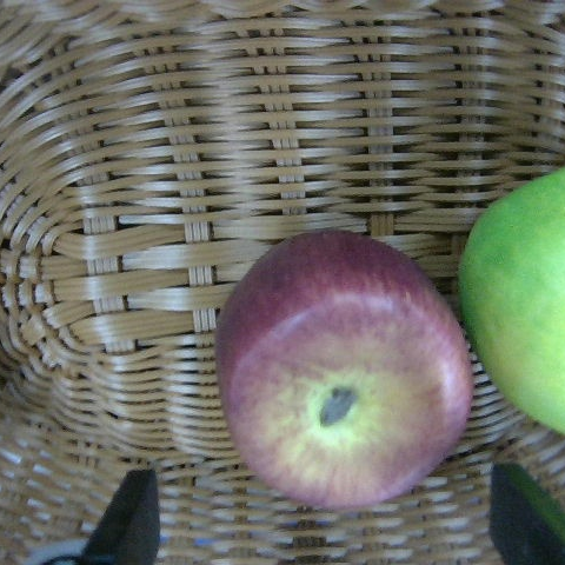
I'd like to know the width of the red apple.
2.6 inches
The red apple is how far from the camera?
5.5 inches
